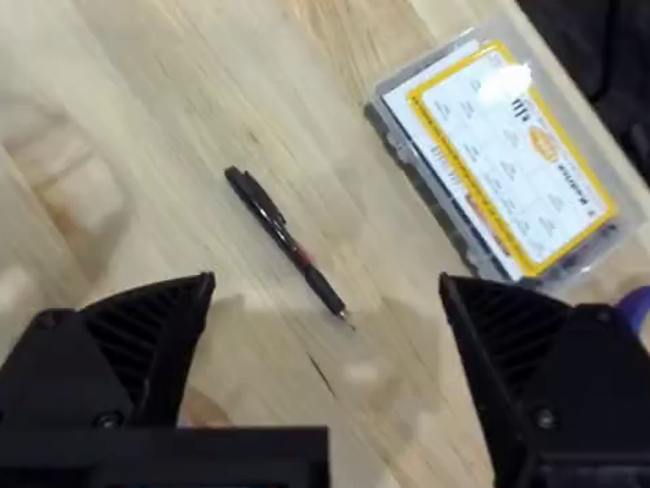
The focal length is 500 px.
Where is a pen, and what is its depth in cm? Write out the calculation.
Location: (250, 191)
Endpoints: (231, 167), (347, 315)
Span in the image = √((347 - 231)² + (315 - 167)²) = 188 px
Real span ≈ 13.3 cm
Distance = focal length × real span / span in the image = 500 × 13.3 / 188 = 35.4 cm
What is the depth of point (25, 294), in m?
0.325
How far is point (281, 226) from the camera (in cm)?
35.5
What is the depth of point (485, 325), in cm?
14.7
